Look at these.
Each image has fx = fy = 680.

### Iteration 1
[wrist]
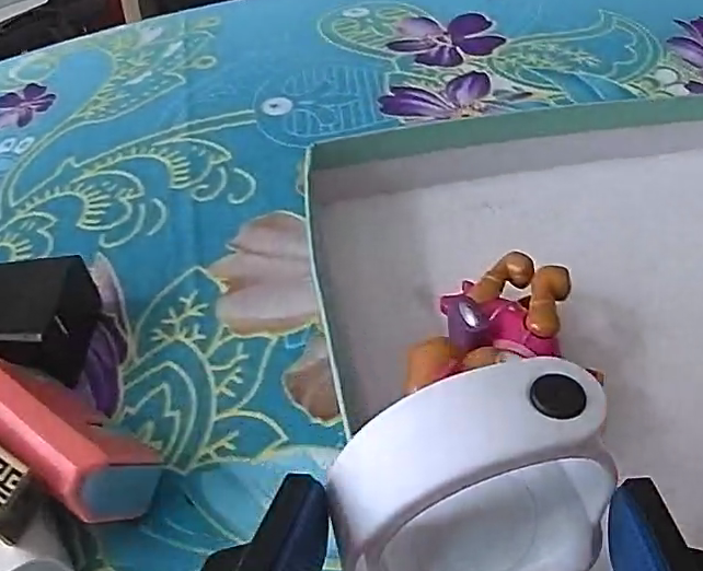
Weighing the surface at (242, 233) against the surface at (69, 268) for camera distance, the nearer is the surface at (69, 268).
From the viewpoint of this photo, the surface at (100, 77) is 0.36 m away.
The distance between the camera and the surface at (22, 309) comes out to 0.22 m.
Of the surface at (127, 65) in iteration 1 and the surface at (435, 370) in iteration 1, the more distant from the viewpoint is the surface at (127, 65) in iteration 1.
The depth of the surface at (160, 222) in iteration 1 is 0.28 m.

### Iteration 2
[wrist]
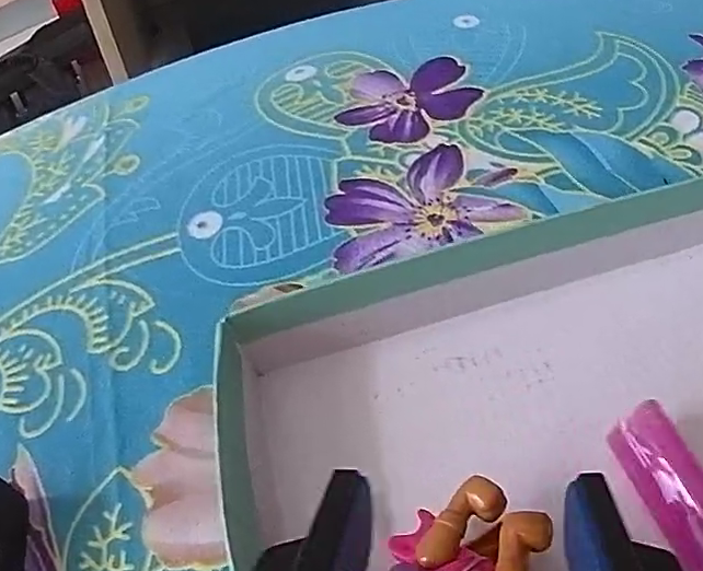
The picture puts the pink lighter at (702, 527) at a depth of 0.15 m.

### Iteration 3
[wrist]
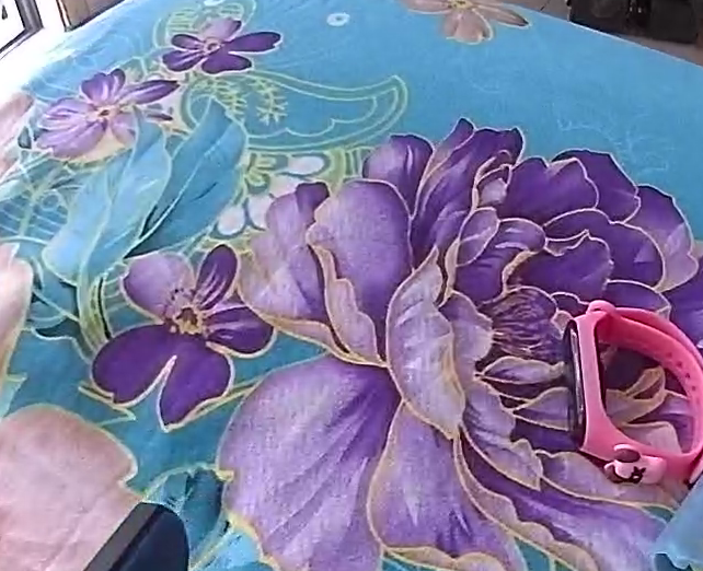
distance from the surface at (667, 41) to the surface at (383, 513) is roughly 1.12 m
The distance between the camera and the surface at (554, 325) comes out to 0.23 m.
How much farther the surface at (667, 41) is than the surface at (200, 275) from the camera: 0.79 m.
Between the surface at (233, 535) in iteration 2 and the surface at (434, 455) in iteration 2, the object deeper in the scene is the surface at (434, 455) in iteration 2.
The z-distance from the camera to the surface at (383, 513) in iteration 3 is 0.19 m.

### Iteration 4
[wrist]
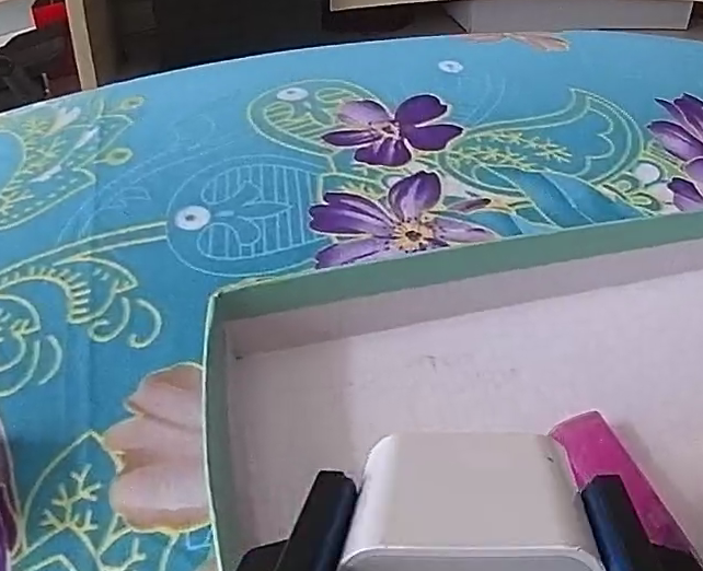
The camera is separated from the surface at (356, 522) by 0.10 m.
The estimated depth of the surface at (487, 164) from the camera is 0.30 m.
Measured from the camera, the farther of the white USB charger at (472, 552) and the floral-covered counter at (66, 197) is the floral-covered counter.
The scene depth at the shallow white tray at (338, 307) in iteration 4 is 0.22 m.
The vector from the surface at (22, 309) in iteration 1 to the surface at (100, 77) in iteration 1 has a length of 0.19 m.
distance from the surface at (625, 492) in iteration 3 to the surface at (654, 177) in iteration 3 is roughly 0.15 m
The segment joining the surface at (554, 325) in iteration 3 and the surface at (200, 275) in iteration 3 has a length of 0.13 m.
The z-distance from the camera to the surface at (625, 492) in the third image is 0.19 m.
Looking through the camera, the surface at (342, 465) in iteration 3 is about 0.20 m away.
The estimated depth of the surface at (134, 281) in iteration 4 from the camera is 0.26 m.
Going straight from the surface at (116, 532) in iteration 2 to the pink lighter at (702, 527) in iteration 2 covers 0.17 m.
